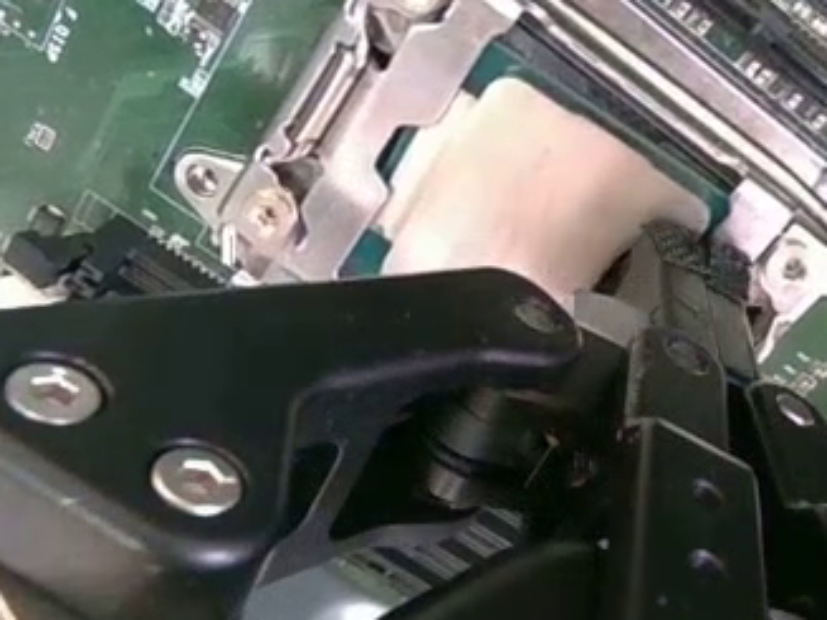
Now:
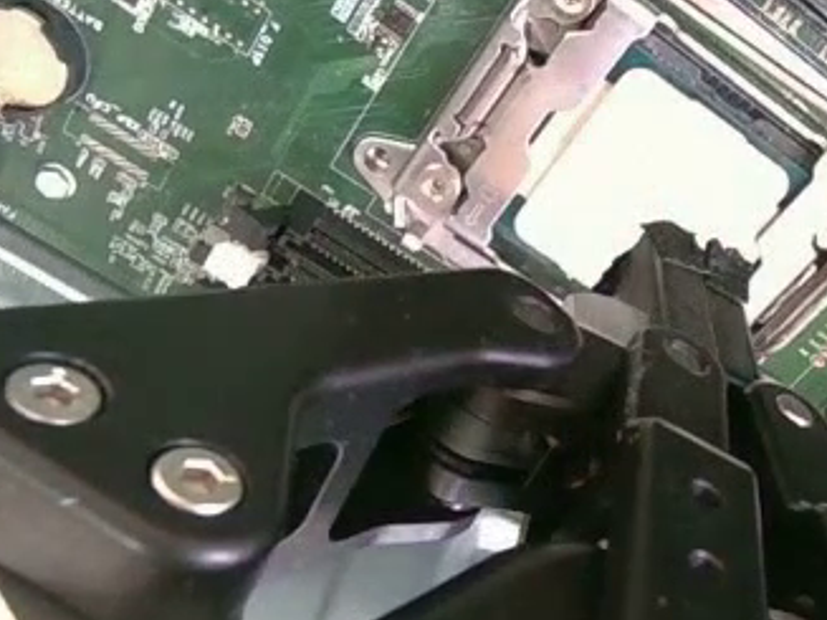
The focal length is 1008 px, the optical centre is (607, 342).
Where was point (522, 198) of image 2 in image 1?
[374, 232]
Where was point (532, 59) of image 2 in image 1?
[375, 60]
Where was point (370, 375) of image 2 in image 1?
on the gripper
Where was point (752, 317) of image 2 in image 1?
hidden
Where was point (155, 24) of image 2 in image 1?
out of view
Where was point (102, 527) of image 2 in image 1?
on the gripper
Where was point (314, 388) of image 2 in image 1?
on the gripper
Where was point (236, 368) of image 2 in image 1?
on the gripper
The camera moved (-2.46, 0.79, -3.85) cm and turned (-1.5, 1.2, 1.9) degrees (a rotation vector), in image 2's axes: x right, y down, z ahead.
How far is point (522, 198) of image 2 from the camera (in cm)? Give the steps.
In image 1: (374, 232)
Lens distortion: small
With the camera's turn undone = (374, 232) rotated by (1.5, -1.2, -1.9) degrees = (347, 213)
Parallax in x = 347 − 522 = -175 px
Pixels from centre = 347 − 607 = -260 px
Depth = (focal length × move right − pixels from centre × move ahead) ÷ parallax = (1008 × (-2.46) − (-260) × (-3.85)) ÷ (-175) = (-2479.68 − 1001) ÷ (-175) = -3480.68 ÷ (-175) = 19.9 cm
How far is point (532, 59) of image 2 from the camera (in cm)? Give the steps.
In image 1: (375, 60)
Lens distortion: small
With the camera's turn undone = (375, 60) rotated by (1.5, -1.2, -1.9) degrees = (341, 38)
Parallax in x = 341 − 532 = -191 px
Pixels from centre = 341 − 607 = -266 px
Depth = (focal length × move right − pixels from centre × move ahead) ÷ parallax = (1008 × (-2.46) − (-266) × (-3.85)) ÷ (-191) = (-2479.68 − 1024.1) ÷ (-191) = -3503.78 ÷ (-191) = 18.3 cm
